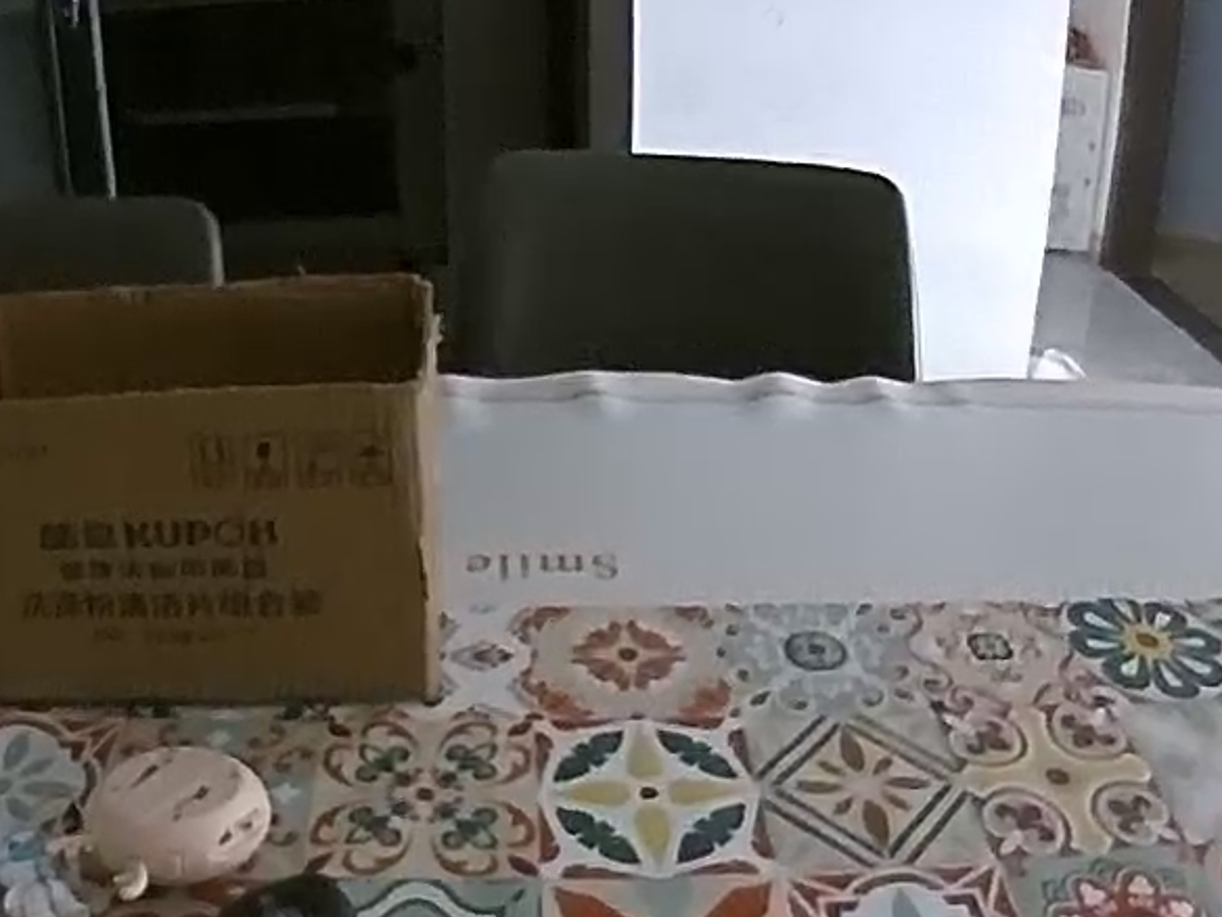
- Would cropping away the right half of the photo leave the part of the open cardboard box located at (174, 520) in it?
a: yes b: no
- a
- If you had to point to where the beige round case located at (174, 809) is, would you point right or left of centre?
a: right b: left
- b
